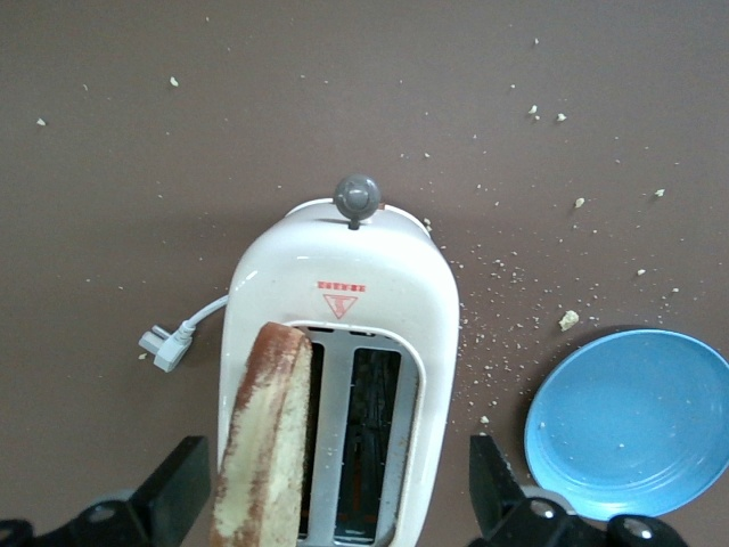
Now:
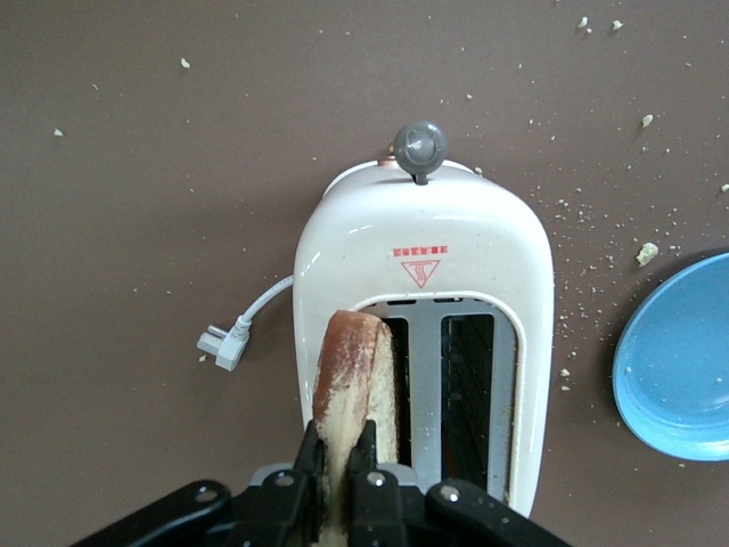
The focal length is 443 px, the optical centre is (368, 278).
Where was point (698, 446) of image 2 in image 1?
[594, 505]
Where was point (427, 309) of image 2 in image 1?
[343, 339]
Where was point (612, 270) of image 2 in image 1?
[536, 330]
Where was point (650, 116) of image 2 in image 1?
[582, 200]
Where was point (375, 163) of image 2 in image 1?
[330, 200]
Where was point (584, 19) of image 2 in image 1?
[534, 108]
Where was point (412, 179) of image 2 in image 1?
[349, 222]
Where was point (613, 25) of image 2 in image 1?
[558, 117]
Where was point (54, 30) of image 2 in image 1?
[56, 30]
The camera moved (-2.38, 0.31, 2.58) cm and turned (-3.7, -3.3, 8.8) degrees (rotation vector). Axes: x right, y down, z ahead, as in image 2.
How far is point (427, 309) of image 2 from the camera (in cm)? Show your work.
Match in image 1: (343, 339)
Lens distortion: small
Corrected for the turn = (343, 339) rotated by (3.7, 3.3, -8.8) degrees = (376, 311)
Parallax in x = 376 - 427 = -51 px
Pixels from centre = 376 - 368 = 8 px
Depth = (focal length * move right - pixels from centre * move ahead) / parallax = (443 * (-2.38) - 8 * 2.58) / (-51) = (-1054.34 - 20.64) / (-51) = -1074.98 / (-51) = 21.1 cm
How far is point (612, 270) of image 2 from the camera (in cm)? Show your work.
Match in image 1: (536, 330)
Lens distortion: small
Corrected for the turn = (536, 330) rotated by (3.7, 3.3, -8.8) degrees = (569, 273)
Parallax in x = 569 - 612 = -43 px
Pixels from centre = 569 - 368 = 201 px
Depth = (focal length * move right - pixels from centre * move ahead) / parallax = (443 * (-2.38) - 201 * 2.58) / (-43) = (-1054.34 - 518.58) / (-43) = -1572.92 / (-43) = 36.6 cm
